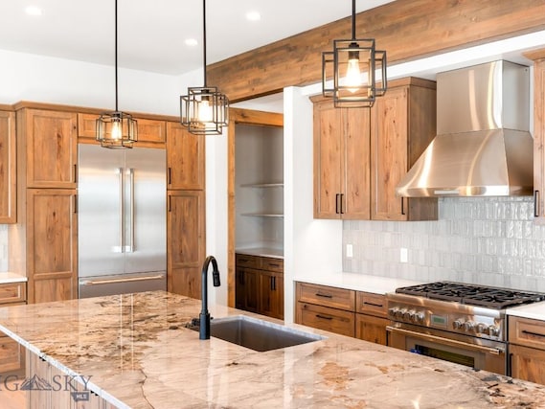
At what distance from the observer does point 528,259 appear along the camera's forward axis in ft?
12.7

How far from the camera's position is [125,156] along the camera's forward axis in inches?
213

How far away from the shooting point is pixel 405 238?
4.74m

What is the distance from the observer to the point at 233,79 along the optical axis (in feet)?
18.4

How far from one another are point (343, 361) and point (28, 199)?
3.71 metres

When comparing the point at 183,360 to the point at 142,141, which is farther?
the point at 142,141

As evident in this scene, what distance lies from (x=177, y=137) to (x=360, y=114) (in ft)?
6.86

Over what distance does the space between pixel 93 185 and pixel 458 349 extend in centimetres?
346

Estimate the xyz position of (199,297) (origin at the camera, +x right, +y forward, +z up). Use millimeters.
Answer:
(-778, 6066, -994)

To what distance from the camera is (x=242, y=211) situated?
7.36 meters

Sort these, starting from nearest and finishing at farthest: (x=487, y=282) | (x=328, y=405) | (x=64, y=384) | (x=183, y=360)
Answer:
(x=328, y=405) < (x=183, y=360) < (x=64, y=384) < (x=487, y=282)

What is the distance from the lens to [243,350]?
2.39 metres

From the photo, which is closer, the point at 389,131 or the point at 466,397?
the point at 466,397

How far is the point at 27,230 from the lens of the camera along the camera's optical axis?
493 cm

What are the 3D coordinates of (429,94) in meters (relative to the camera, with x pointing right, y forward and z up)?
(1.22, 4.38, 0.86)

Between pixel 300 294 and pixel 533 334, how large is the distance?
6.79 ft

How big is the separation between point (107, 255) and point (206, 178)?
1333 mm

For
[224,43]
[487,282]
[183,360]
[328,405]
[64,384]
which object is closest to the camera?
[328,405]

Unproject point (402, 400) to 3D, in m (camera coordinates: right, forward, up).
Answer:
(0.40, 1.74, -0.61)

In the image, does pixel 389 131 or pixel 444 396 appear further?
pixel 389 131

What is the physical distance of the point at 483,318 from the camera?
3.42 metres

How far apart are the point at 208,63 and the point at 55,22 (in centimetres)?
172

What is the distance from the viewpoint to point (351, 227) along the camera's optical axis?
5.21m
